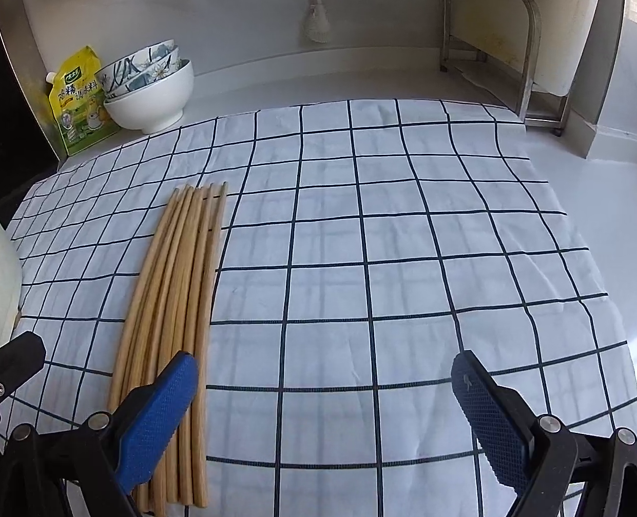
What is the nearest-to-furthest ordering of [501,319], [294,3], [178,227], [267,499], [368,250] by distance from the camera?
[267,499] → [501,319] → [368,250] → [178,227] → [294,3]

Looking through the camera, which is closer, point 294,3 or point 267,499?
point 267,499

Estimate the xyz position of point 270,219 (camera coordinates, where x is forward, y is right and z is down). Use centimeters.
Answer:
(22.6, -3.4, -2.8)

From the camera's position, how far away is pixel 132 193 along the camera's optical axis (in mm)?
279

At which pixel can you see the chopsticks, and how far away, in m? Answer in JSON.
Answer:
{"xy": [175, 315], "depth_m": 0.175}

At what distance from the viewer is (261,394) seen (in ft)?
0.483

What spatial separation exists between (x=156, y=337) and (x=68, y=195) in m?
0.304

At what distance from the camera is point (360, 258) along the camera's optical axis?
19.4cm

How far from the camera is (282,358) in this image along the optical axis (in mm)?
158

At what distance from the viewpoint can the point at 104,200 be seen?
28.3cm

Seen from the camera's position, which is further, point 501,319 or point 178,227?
point 178,227

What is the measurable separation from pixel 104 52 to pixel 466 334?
59.8 cm

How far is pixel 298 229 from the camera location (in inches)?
8.50

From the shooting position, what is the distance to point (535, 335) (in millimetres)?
144

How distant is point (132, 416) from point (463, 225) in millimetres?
211

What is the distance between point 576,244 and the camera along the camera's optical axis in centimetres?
17.6

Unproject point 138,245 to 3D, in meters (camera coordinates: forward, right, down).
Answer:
(0.226, -0.145, -0.012)

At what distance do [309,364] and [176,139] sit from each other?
0.946 ft
